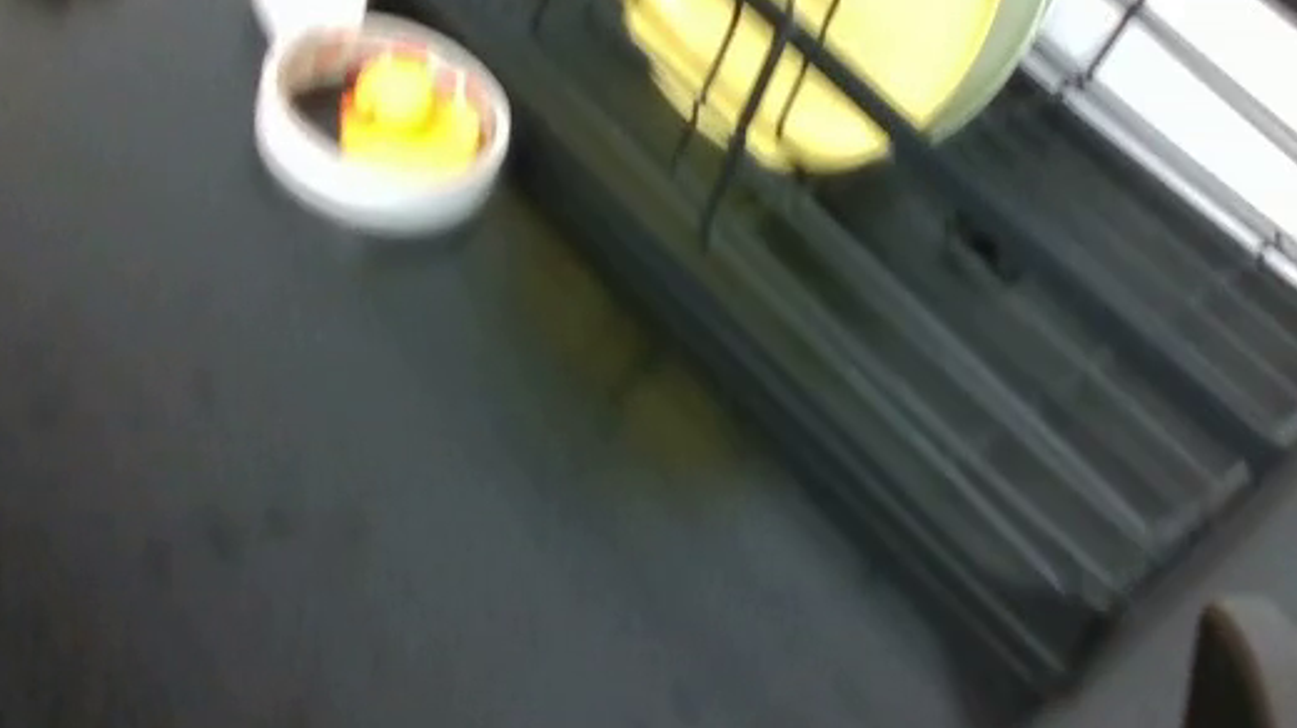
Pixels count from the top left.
In this photo, with respect to the tape roll @ <392, 203>, does the rack @ <1031, 345> appear left or right?
Right.
If the rack @ <1031, 345> were slid to the tape roll @ <392, 203>, which way would it move in the image, down or up?
Up.
Estimate the width of the tape roll @ <392, 203>: is it above 7cm?
Yes.
